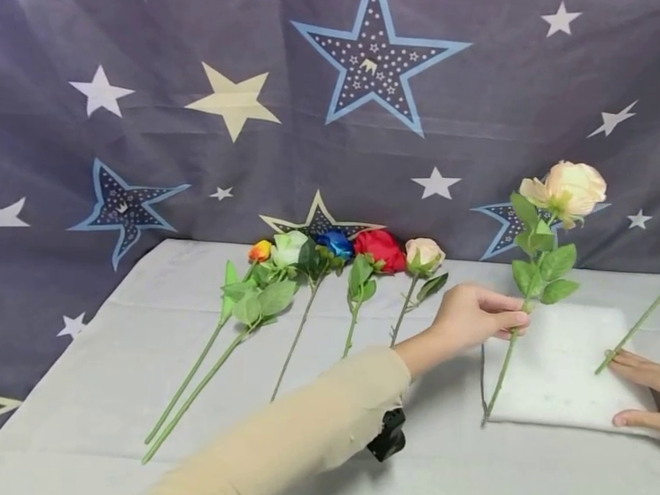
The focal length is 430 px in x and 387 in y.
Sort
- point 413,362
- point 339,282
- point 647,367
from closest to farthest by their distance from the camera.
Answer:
point 413,362 → point 647,367 → point 339,282

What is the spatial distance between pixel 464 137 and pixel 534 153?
9.5 cm

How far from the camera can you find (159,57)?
52.9 cm

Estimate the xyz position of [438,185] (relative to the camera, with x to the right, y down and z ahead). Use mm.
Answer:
(144, -93, 558)

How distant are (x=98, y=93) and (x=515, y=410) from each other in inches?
24.82

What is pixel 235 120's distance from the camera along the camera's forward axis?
581 mm

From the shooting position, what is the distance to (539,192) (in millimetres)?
463

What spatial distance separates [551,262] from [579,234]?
7.58 inches

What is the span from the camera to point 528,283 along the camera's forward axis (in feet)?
1.48

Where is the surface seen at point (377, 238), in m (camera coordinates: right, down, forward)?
(0.072, -0.016, 0.652)

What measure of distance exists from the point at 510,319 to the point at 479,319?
0.04m

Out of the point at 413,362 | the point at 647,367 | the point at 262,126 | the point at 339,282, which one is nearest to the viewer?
the point at 413,362

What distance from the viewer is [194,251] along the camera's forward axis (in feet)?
2.48

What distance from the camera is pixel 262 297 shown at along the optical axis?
1.999 feet

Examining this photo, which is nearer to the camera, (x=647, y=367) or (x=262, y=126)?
(x=647, y=367)

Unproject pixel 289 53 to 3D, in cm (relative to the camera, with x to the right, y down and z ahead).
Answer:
(-4.7, -25.2, 50.1)

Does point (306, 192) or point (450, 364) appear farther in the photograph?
point (306, 192)

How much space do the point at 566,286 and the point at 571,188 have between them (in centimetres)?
12.1

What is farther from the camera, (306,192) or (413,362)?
(306,192)

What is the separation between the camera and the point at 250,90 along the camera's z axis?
1.802 feet

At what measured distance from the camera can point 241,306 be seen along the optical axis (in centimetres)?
59.0

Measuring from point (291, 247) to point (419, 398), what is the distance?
0.30 m

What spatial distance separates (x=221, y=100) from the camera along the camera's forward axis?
561mm
